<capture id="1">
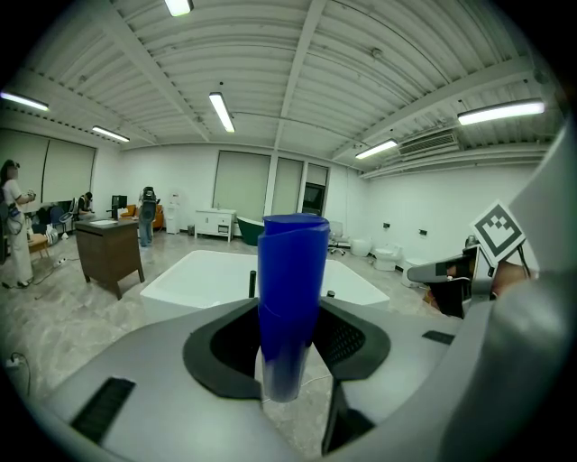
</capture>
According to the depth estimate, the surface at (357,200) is 4.07 meters from the camera.
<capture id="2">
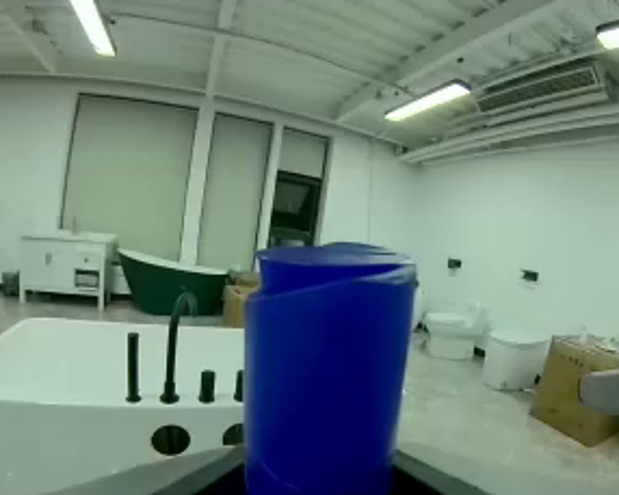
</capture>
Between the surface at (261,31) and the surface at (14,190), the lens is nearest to the surface at (261,31).
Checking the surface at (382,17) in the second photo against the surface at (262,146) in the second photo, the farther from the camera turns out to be the surface at (262,146) in the second photo.
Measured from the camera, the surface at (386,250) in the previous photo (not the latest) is 2.71 meters away.
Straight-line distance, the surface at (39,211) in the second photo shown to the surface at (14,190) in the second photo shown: 0.43 meters.
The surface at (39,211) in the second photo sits 3.30 meters from the camera.
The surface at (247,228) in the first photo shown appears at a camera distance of 3.19 meters.
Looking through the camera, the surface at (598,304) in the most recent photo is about 2.31 meters away.
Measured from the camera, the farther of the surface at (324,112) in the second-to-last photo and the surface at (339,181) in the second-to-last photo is the surface at (339,181) in the second-to-last photo.
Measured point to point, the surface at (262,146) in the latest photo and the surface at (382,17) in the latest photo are 2.35 meters apart.
